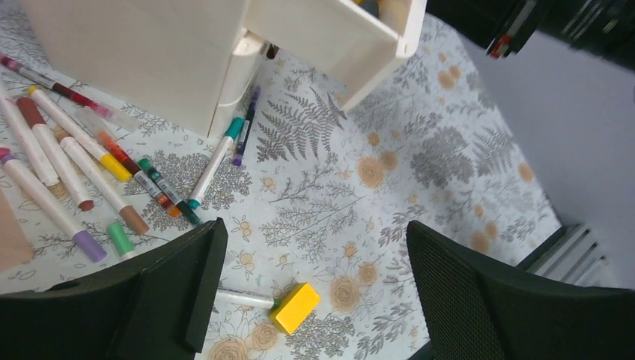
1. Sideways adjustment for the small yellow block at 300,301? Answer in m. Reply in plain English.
Something like 0.017 metres to the left.
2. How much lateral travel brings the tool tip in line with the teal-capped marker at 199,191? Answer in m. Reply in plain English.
About 0.126 metres to the left.
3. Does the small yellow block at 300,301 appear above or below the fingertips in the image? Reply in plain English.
The small yellow block at 300,301 appears below the fingertips in the image.
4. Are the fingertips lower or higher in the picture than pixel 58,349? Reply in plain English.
The fingertips are higher in the picture.
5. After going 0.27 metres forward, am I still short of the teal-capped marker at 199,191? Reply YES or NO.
NO.
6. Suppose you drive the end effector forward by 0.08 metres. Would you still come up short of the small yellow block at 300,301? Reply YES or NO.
NO.
